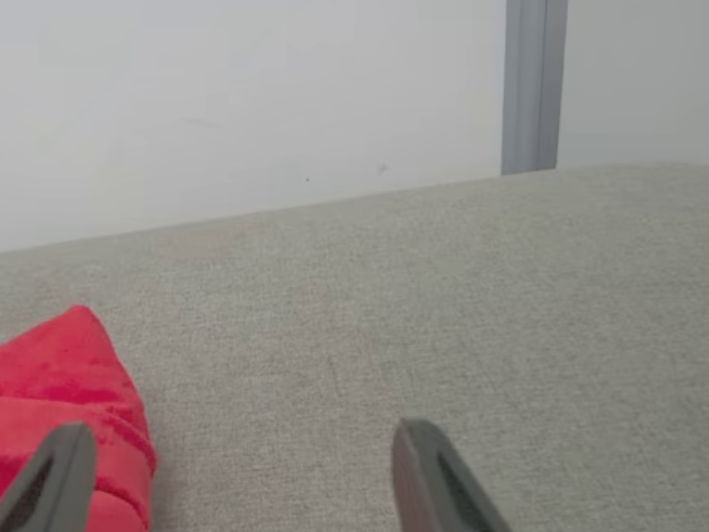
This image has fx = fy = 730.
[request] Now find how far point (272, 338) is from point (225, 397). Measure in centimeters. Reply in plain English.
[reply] The distance separating point (225, 397) and point (272, 338) is roughly 4.4 cm.
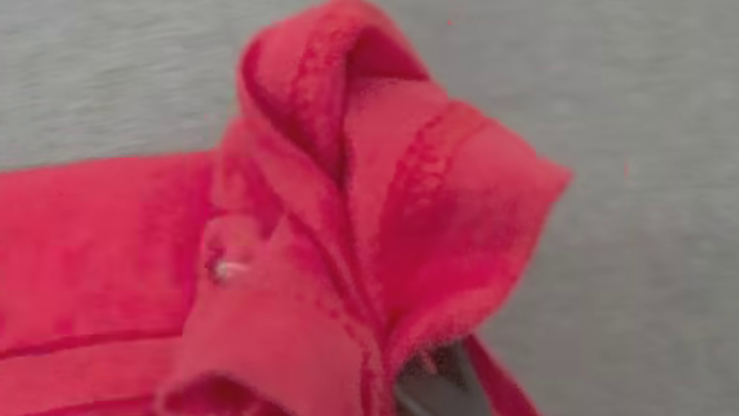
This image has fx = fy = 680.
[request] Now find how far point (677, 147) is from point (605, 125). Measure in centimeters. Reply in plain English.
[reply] The distance separating point (605, 125) and point (677, 147) is roughly 2.1 cm.
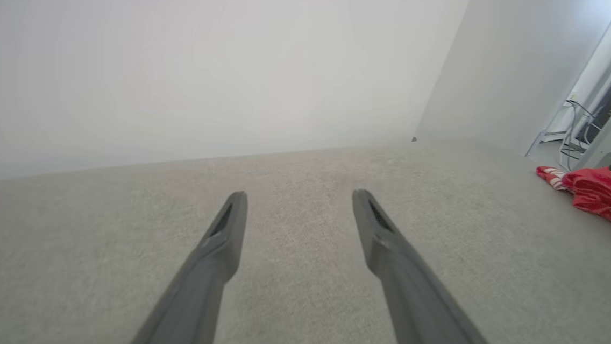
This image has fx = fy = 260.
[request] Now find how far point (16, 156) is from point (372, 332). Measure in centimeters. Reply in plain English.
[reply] The distance separating point (372, 332) and point (16, 156) is roughly 51.2 cm.
